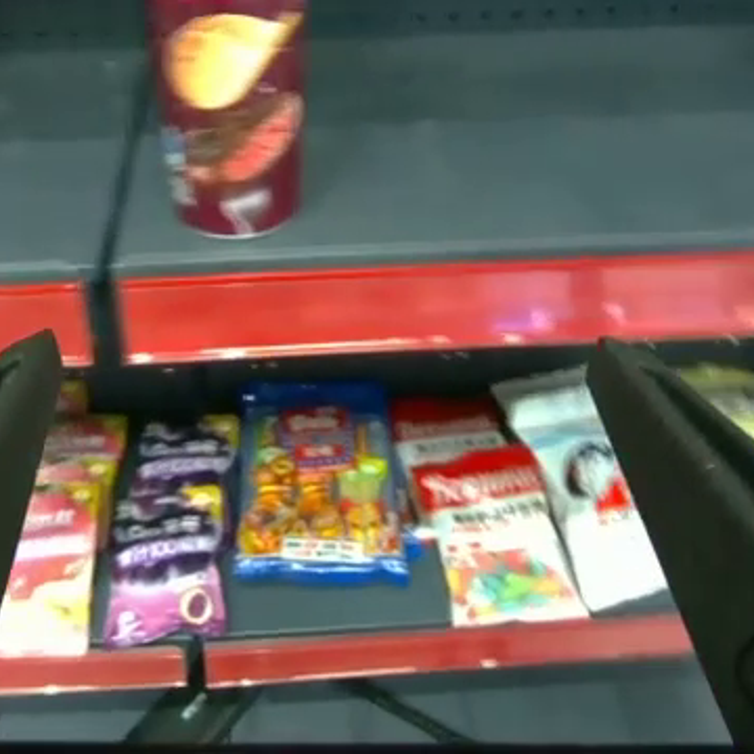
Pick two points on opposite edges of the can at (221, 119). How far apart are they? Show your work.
Real size ≈ 6.3 cm
Opposite edges: (162, 119), (302, 119)
Apparent size = 302 - 162 = 140 px
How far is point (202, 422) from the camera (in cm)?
76.4
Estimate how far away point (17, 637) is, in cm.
63.9
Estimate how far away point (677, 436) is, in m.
0.097
